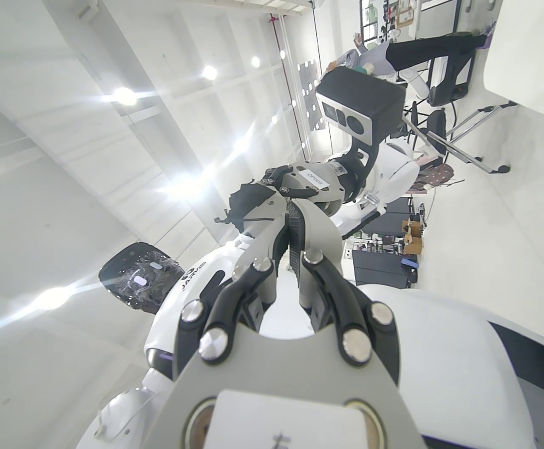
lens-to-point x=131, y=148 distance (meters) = 2.76
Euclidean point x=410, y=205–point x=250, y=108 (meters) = 4.56
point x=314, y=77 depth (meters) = 6.46
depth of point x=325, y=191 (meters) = 0.21
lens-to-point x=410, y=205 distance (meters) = 4.19
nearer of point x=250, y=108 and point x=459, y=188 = point x=459, y=188
